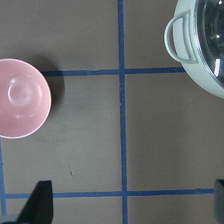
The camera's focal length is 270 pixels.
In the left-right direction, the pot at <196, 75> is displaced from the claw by 12.1 cm right.
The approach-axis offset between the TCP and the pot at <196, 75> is 26.5 cm.
